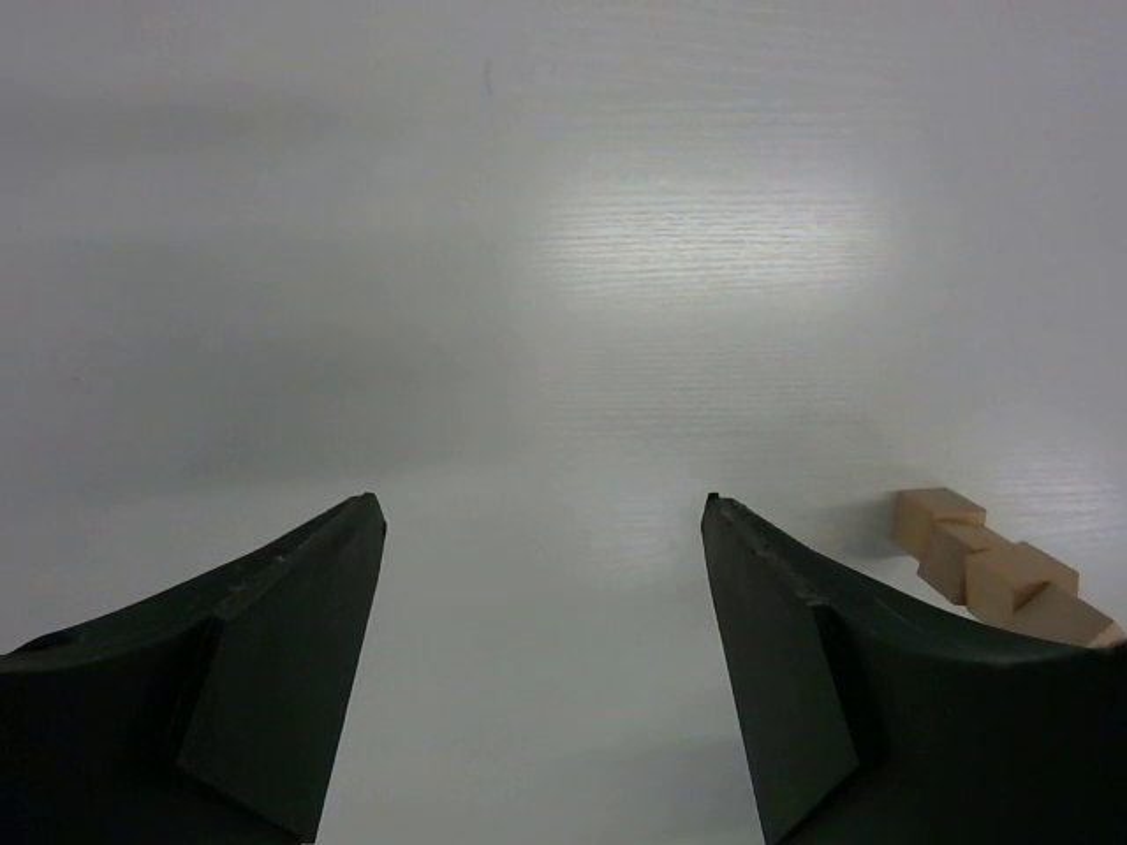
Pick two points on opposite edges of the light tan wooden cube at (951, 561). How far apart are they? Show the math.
Actual size: about 3.6 cm
Edge pixels: (933, 587), (978, 526)
Size in the image = sqrt((978 - 933)^2 + (587 - 526)^2) = 76 px
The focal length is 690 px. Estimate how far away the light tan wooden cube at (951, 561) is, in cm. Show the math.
Distance = focal length * actual size / size in the image = 690 * 3.6 / 76 = 32.7 cm
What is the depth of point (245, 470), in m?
0.31
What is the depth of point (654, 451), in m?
0.33
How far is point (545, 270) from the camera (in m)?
0.30
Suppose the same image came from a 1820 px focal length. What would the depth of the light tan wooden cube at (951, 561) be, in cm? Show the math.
Distance = focal length * actual size / size in the image = 1820 * 3.6 / 76 = 86.2 cm
